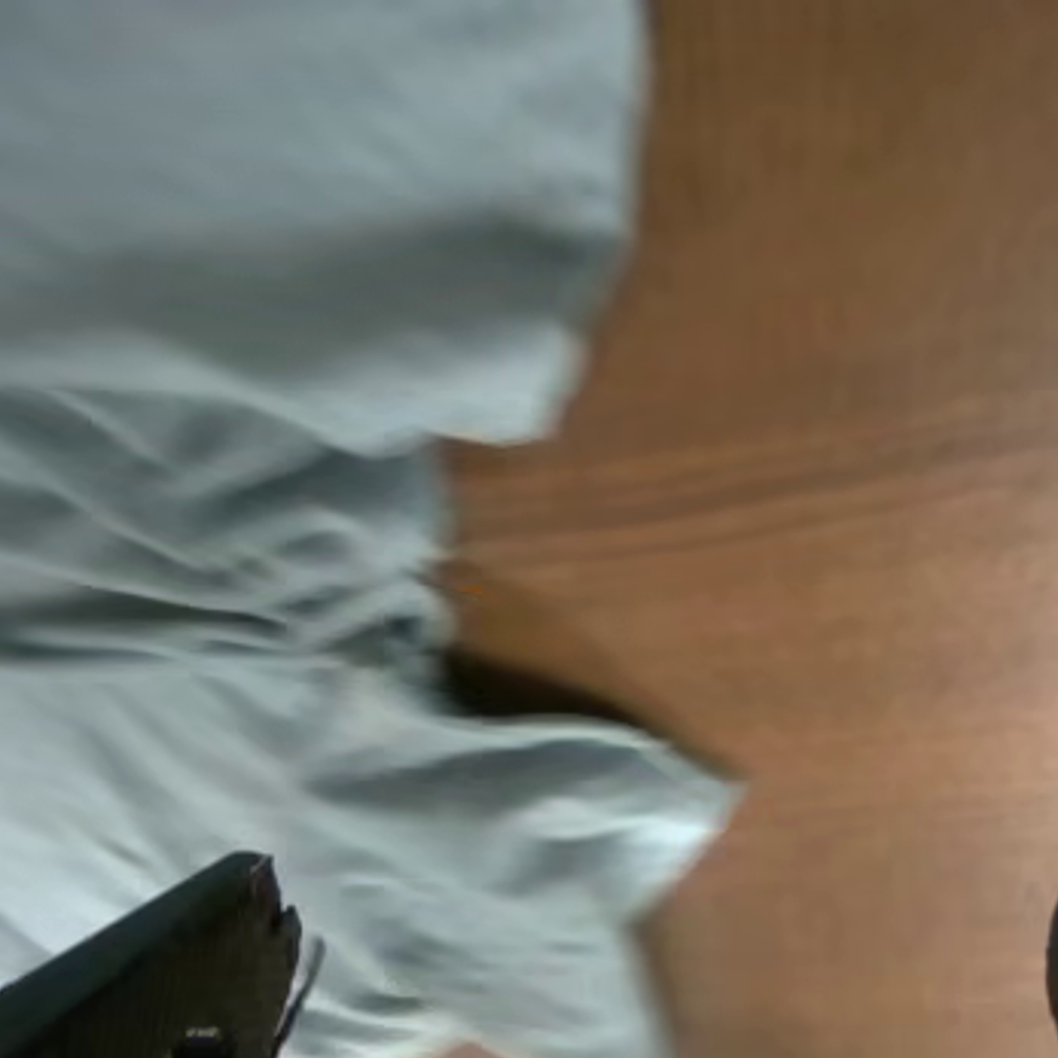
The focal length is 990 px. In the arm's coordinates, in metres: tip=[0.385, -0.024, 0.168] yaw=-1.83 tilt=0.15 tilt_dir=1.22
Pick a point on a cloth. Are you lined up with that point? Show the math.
Cloth: pixel (160, 254)
Going straight down, the gripper lands at: (779, 405)
Error right in the picture ≈ -0.171 m
Error up in the picture ≈ 0.034 m
Picture right, in the arm's axes = (cos(yaw), sin(yaw)) = (cos(-1.83), sin(-1.83)) = (-0.256, -0.967)
Picture up, in the arm's axes = (-sin(yaw), cos(yaw)) = (0.967, -0.256)
Move = error right * picture right + error up * picture up = -0.171 * (-0.256, -0.967) + 0.034 * (0.967, -0.256) = (0.077, 0.157) m
Target = tip + move = (0.385, -0.024) + (0.077, 0.157) = (0.462, 0.133) m
Length of the move = sqrt(0.077^2 + 0.157^2) = 0.175 m
Lined up (within 0.02 m)? 0.175 >= 0.02, so no
